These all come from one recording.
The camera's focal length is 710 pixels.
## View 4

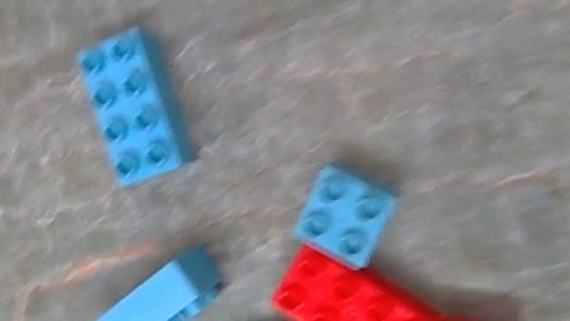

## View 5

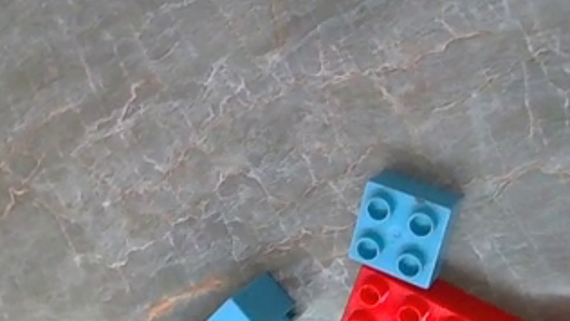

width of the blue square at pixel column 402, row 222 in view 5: 3.1cm
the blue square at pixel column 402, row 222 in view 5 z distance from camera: 25.2cm
